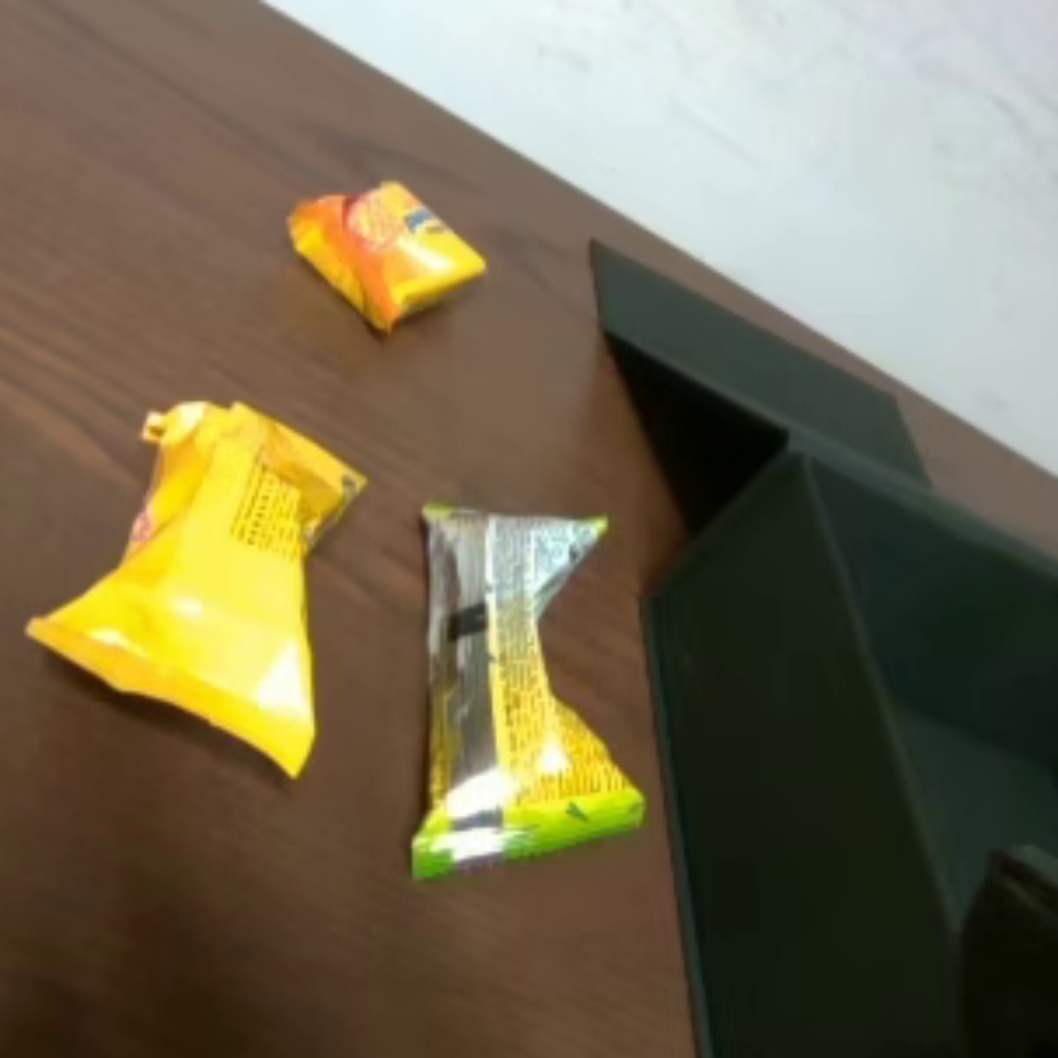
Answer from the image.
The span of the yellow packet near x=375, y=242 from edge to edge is 5.3cm.
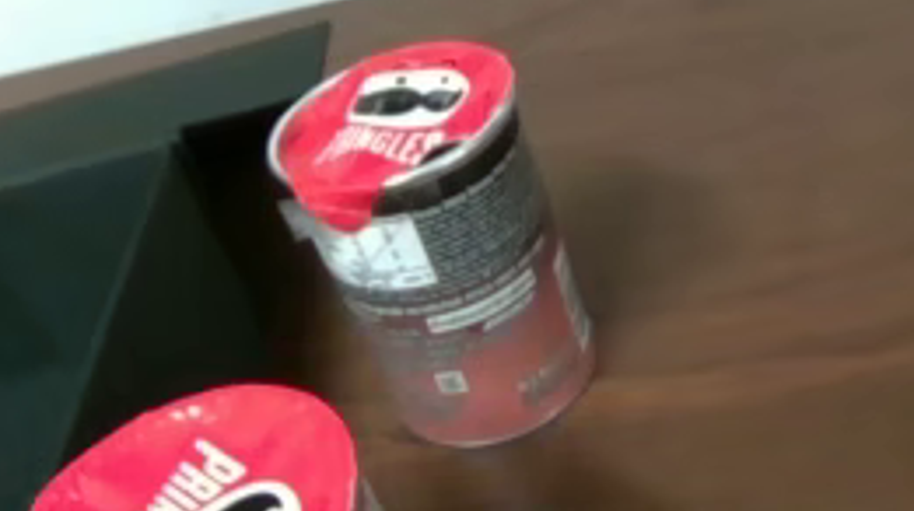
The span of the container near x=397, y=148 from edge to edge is 6.0cm.
